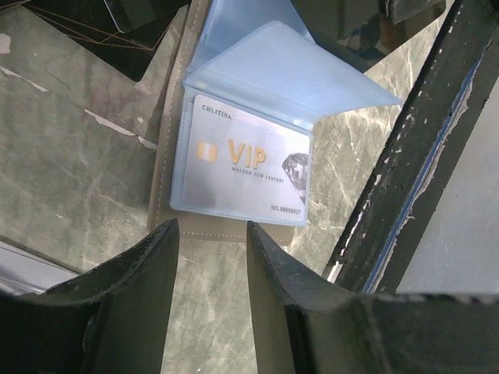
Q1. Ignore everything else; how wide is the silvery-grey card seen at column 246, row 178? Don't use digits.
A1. Six centimetres.

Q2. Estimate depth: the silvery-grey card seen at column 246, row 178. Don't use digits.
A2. Eighteen centimetres.

